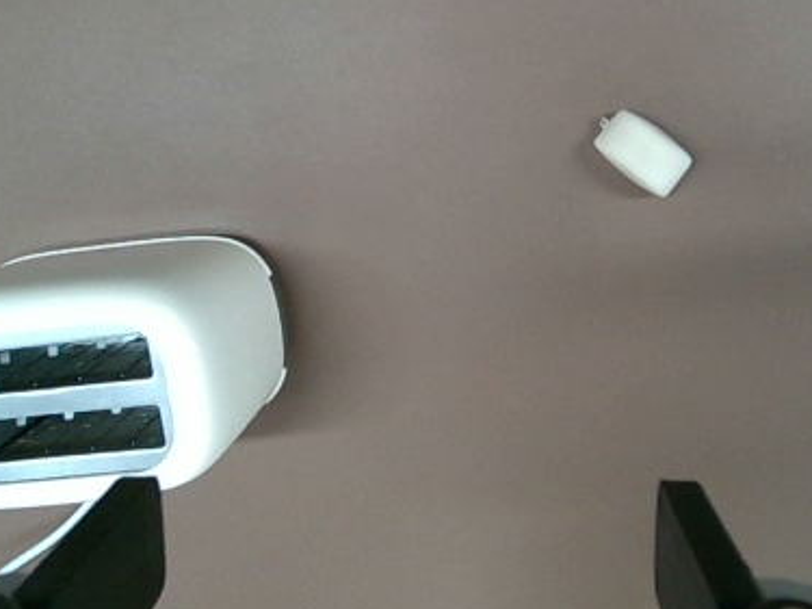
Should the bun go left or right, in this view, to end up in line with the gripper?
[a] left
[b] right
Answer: a
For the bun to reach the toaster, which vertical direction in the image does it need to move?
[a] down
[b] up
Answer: a
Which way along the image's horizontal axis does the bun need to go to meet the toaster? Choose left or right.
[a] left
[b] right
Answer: a
